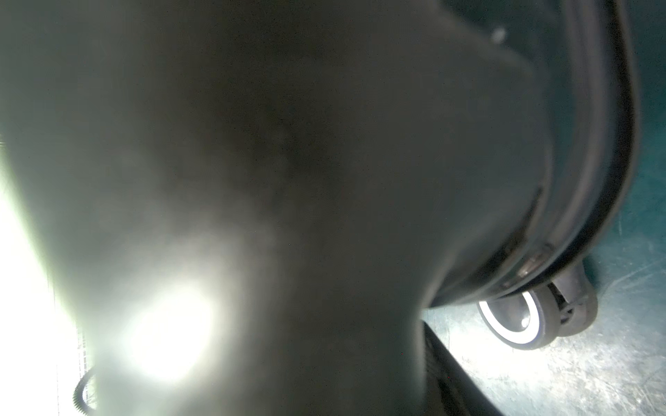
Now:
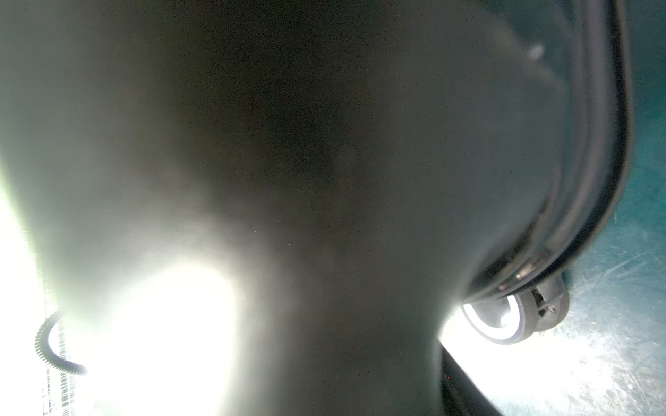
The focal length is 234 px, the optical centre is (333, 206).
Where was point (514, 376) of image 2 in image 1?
[522, 385]
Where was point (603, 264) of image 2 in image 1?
[608, 275]
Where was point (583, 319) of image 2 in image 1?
[590, 330]
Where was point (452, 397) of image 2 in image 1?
on the gripper
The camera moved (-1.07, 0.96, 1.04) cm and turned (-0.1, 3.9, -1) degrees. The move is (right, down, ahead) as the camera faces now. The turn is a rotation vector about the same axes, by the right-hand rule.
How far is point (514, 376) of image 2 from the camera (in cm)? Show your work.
Same point in image 1: (522, 385)
Lens distortion: small, but non-square pixels can throw off triangulation
Depth by eye ~ 20.1 cm
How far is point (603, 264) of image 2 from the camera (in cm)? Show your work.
Same point in image 1: (608, 275)
Lens distortion: small
With the camera's turn undone = (608, 275) rotated by (0.1, -3.9, 1) degrees = (572, 274)
Shift in x = 572 - 603 = -31 px
Pixels from centre = 572 - 333 = 239 px
Depth = (focal length * move right - pixels from centre * move ahead) / shift = (234 * (-1.07) - 239 * 1.04) / (-31) = (-250.38 - 248.56) / (-31) = -498.94 / (-31) = 16.1 cm
